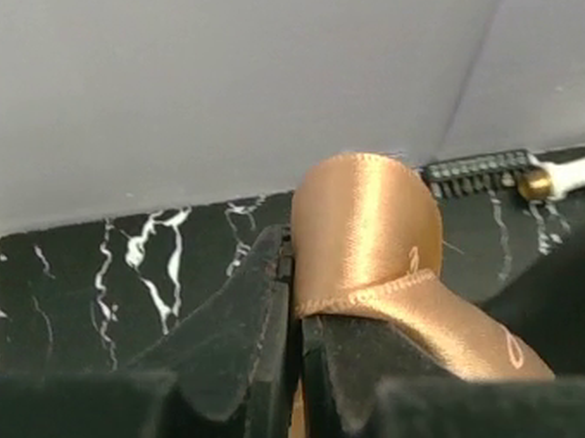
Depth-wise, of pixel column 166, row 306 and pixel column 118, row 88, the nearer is pixel column 118, row 88.
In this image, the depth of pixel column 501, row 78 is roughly 44 centimeters.
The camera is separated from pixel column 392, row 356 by 9 centimeters.
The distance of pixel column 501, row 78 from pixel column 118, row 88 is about 22 centimeters.
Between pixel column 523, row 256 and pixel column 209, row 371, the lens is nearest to pixel column 209, row 371.
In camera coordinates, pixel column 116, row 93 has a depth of 39 centimeters.
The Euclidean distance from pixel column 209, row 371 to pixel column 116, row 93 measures 33 centimeters.
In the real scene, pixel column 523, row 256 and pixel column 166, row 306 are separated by 24 centimeters, point to point.
